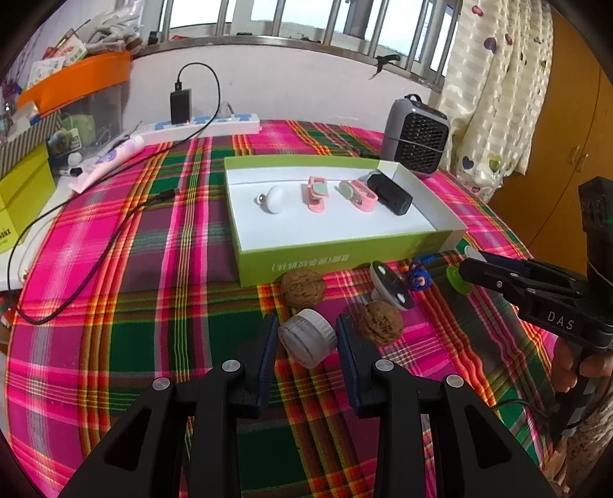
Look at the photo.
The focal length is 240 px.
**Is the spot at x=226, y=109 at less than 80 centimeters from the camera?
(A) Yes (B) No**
(A)

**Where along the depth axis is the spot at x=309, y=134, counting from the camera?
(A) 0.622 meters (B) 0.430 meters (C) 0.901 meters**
(B)

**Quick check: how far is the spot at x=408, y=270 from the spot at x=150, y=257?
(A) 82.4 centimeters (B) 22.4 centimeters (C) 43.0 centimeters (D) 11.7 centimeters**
(B)

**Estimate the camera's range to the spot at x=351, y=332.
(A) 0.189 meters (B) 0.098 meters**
(B)

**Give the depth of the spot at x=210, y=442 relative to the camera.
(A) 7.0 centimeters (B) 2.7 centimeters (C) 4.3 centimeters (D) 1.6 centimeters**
(C)

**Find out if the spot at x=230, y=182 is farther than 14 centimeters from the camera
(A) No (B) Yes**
(B)

